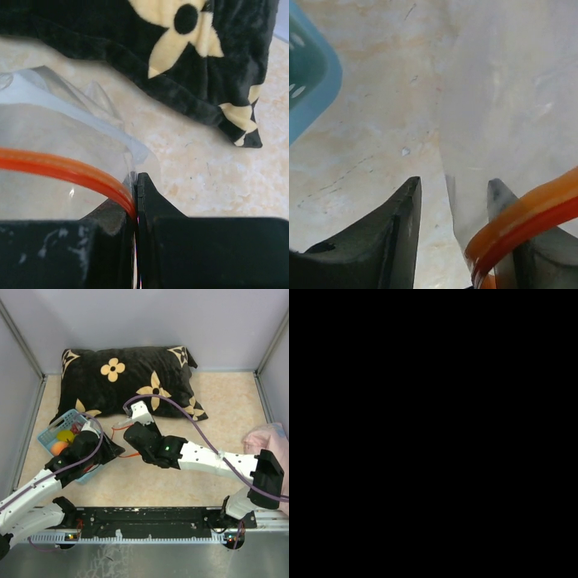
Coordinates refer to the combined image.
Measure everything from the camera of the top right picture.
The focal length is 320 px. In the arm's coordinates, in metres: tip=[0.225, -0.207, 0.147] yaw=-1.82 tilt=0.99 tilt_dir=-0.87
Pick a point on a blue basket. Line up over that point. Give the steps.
Blue basket: pixel (308, 82)
Spot straight below the gripper: (340, 154)
Gap right in the image ≈ -0.044 m
Gap up in the image ≈ 0.049 m
Image right, in the arm's axes = (cos(yaw), sin(yaw)) = (cos(-1.82), sin(-1.82)) = (-0.247, -0.969)
Image up, in the arm's axes = (-sin(yaw), cos(yaw)) = (0.969, -0.247)
Move = gap right × image right + gap up × image up = -0.044 × (-0.247, -0.969) + 0.049 × (0.969, -0.247) = (0.058, 0.031) m
New position = tip + move = (0.225, -0.207) + (0.058, 0.031) = (0.283, -0.176) m
Distance to move = √(0.058² + 0.031²) = 0.066 m
Lined up before moving (within 0.02 m)? 0.066 ≥ 0.02, so no
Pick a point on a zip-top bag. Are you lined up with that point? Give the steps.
Zip-top bag: pixel (540, 86)
Spot straight below the gripper: (340, 154)
Gap right in the image ≈ 0.261 m
Gap up in the image ≈ 0.061 m
Image right, in the arm's axes = (cos(yaw), sin(yaw)) = (cos(-1.82), sin(-1.82)) = (-0.247, -0.969)
Image up, in the arm's axes = (-sin(yaw), cos(yaw)) = (0.969, -0.247)
Move = gap right × image right + gap up × image up = 0.261 × (-0.247, -0.969) + 0.061 × (0.969, -0.247) = (-0.005, -0.268) m
New position = tip + move = (0.225, -0.207) + (-0.005, -0.268) = (0.220, -0.475) m
Distance to move = √((-0.005)² + (-0.268)²) = 0.268 m
Lined up (within 0.02 m)? 0.268 ≥ 0.02, so no
